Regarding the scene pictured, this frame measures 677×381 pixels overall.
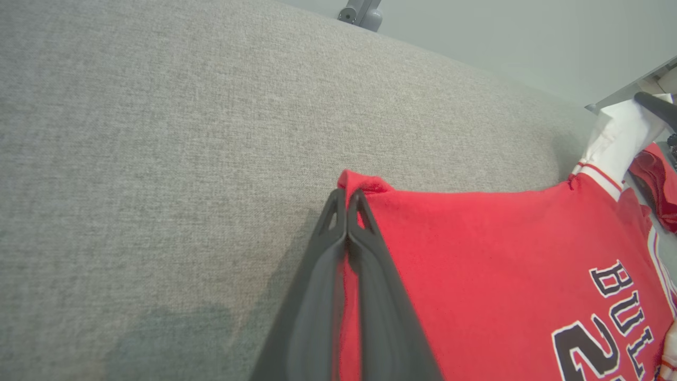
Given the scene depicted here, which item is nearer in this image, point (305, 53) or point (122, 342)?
point (122, 342)

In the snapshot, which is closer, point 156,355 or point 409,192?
point 156,355

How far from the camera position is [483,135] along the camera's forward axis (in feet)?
0.779

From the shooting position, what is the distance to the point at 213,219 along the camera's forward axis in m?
0.117

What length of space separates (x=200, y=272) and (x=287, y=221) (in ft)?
0.143

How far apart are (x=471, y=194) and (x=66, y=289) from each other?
0.734 ft

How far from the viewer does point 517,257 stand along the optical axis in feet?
0.588

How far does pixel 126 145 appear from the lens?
4.51 inches

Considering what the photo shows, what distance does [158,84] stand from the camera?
0.133m

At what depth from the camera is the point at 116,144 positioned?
113mm

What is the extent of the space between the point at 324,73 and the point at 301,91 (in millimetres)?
29

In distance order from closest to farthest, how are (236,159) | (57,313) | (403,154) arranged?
(57,313), (236,159), (403,154)

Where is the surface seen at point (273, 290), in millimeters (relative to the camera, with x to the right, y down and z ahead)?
(-29, 47, 115)

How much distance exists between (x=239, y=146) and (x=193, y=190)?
0.033 m

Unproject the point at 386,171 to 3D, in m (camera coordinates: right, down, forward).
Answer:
(0.031, -0.008, 0.170)

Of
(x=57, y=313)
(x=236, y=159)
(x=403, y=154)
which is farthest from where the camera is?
(x=403, y=154)

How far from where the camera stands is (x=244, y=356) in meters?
0.101

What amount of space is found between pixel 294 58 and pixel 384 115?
0.076 meters

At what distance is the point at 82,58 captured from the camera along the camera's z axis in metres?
0.122

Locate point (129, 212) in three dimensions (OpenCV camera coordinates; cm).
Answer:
(-8.7, 1.2, 10.5)

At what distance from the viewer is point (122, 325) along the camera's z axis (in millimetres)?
90

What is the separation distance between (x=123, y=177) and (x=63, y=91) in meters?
0.053

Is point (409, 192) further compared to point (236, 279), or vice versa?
point (409, 192)
